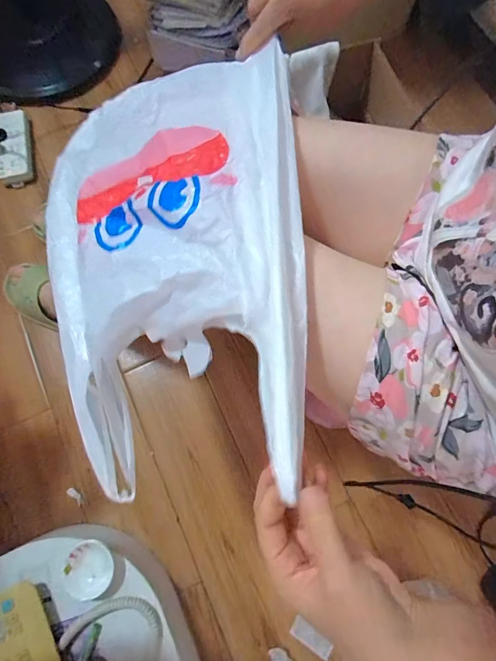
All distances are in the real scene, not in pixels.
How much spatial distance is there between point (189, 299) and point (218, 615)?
1.915 feet

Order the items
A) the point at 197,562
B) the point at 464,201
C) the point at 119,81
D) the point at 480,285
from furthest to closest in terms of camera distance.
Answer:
the point at 119,81 > the point at 197,562 > the point at 464,201 > the point at 480,285

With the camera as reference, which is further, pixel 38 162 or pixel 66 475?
pixel 38 162

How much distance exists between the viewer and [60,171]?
43.2cm

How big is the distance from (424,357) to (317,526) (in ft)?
0.488

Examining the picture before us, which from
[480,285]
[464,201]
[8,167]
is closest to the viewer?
[480,285]

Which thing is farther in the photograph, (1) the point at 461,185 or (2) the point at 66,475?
(2) the point at 66,475

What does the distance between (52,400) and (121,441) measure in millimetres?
430

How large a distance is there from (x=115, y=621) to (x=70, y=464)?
271 millimetres

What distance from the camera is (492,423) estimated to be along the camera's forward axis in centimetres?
27.1

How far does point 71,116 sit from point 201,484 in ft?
3.030

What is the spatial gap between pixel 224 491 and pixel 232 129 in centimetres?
58.4

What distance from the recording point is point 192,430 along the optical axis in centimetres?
69.9

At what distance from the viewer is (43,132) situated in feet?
2.903

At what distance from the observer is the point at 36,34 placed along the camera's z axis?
0.881m

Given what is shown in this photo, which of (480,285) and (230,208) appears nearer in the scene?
(480,285)

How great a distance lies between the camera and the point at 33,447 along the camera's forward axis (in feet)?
2.223

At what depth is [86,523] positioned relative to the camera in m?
0.637

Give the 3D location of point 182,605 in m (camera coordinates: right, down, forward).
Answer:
(-0.112, 0.468, 0.604)

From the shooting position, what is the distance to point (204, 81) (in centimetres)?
39.5

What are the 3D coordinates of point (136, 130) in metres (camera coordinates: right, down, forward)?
(-0.120, -0.216, 0.383)

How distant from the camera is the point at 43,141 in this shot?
0.883 m

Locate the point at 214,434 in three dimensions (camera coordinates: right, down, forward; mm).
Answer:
(-66, 205, 702)
